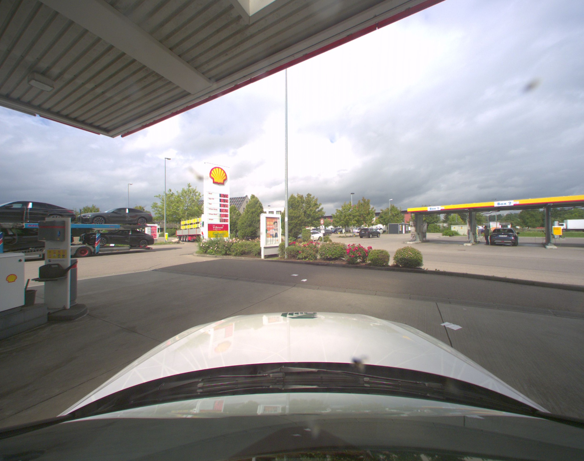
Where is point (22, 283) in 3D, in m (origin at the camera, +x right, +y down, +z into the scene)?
(-4.31, 0.85, 3.45)

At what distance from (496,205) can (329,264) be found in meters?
17.5

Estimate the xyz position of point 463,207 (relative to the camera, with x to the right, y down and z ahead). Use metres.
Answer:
(14.97, -1.91, 19.56)

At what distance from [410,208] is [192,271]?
2163cm

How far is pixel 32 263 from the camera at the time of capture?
362 cm

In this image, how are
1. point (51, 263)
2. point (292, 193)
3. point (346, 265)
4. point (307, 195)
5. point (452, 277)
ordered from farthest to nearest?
1. point (307, 195)
2. point (292, 193)
3. point (346, 265)
4. point (452, 277)
5. point (51, 263)

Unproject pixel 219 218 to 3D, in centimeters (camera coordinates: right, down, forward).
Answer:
(-621, -86, 1780)

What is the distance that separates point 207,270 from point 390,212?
5348 centimetres

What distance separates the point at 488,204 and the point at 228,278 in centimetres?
2174

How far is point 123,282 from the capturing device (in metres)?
7.19

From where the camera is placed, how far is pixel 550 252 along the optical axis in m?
13.8

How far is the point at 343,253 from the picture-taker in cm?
1050

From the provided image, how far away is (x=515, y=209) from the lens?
63.4 feet

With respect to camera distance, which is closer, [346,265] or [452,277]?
[452,277]

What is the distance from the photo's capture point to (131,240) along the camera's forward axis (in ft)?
57.7

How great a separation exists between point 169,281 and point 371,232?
32.5 metres

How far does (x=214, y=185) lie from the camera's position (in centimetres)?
1749

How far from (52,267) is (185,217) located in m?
76.2

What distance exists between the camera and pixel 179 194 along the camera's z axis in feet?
199

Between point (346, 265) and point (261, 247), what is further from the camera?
point (261, 247)

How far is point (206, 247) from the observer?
15.3 metres

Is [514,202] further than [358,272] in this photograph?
Yes

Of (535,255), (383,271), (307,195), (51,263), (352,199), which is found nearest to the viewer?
(51,263)
